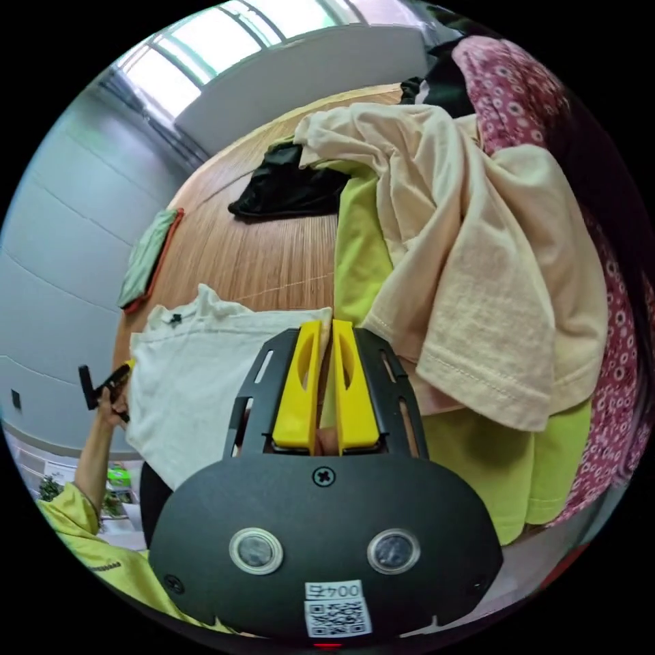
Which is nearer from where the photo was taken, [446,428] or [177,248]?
[446,428]

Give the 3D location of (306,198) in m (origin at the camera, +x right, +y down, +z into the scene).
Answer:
(-0.031, -0.185, 0.224)

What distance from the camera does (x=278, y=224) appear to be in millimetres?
246

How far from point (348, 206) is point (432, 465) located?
7.80 inches

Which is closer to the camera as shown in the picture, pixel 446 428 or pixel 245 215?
pixel 446 428

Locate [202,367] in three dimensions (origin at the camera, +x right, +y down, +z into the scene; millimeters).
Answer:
(-159, 43, 209)

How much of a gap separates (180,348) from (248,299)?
14.9cm

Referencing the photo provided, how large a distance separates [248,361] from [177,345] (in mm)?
180

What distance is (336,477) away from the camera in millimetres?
45

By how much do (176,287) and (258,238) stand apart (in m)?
0.239

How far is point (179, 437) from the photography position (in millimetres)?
204

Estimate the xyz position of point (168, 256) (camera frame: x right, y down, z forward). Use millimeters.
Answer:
(-475, -227, 419)

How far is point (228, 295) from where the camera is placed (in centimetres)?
23.7

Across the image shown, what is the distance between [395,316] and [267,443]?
0.291ft

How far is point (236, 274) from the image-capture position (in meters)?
0.244

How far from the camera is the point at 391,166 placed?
0.424 feet

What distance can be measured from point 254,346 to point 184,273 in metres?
0.305

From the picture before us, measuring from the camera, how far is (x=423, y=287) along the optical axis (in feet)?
0.304

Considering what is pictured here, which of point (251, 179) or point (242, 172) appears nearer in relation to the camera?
point (251, 179)

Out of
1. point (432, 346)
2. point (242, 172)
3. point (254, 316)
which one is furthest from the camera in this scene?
point (242, 172)

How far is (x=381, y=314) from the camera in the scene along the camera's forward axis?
10.8 centimetres

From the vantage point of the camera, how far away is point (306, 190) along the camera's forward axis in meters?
0.223

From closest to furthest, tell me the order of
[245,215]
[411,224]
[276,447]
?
1. [276,447]
2. [411,224]
3. [245,215]
